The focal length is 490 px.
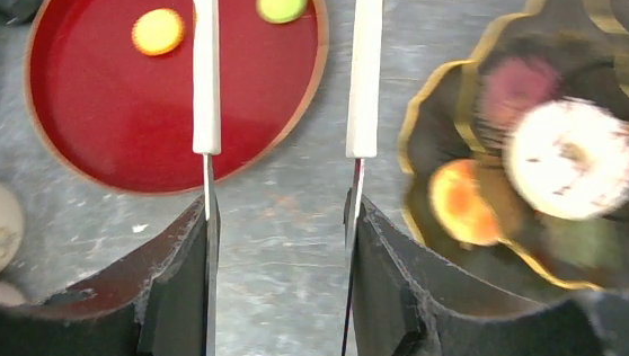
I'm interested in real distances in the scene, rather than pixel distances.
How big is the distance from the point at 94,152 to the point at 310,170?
21.2 centimetres

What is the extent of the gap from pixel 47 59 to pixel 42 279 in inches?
8.85

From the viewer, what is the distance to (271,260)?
429mm

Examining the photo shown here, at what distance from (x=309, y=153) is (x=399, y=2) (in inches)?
7.00

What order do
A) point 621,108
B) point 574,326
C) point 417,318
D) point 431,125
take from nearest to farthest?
point 574,326, point 417,318, point 621,108, point 431,125

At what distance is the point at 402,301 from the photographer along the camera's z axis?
0.280 feet

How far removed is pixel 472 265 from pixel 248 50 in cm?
28.4

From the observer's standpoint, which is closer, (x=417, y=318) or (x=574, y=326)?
(x=574, y=326)

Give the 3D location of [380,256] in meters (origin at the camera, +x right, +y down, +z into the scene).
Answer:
(0.014, 0.016, 0.103)

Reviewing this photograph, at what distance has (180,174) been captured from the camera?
0.450 m

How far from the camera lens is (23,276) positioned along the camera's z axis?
0.443m

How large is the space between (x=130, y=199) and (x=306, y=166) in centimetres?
16.9

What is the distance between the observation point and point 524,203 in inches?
11.54

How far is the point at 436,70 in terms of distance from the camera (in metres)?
0.457

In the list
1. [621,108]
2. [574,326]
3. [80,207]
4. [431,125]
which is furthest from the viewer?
[80,207]

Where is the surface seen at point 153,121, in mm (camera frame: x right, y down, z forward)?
(-157, -56, 466)

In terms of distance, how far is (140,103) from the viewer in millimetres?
471

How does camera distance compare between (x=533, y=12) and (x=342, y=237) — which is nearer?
(x=533, y=12)

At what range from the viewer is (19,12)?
49.0cm

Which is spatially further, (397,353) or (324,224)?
(324,224)

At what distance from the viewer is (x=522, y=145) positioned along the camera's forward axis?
283 mm

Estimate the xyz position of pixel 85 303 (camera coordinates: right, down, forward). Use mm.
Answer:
(-33, 18, 69)

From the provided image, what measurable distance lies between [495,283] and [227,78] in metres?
0.299
